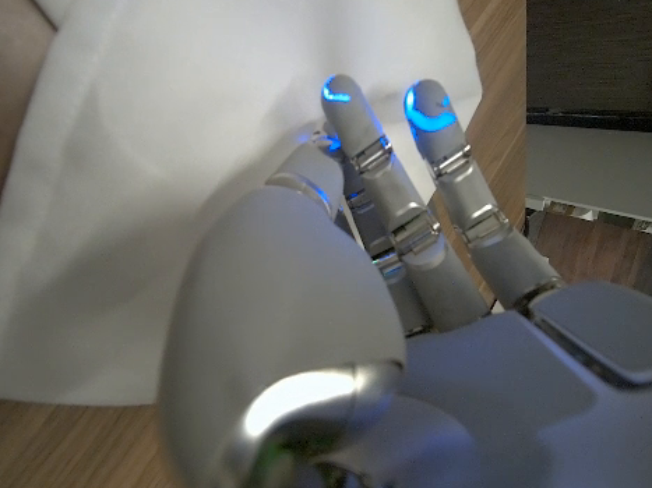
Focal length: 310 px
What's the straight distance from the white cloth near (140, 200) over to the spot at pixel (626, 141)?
Somewhere around 1.95 m.

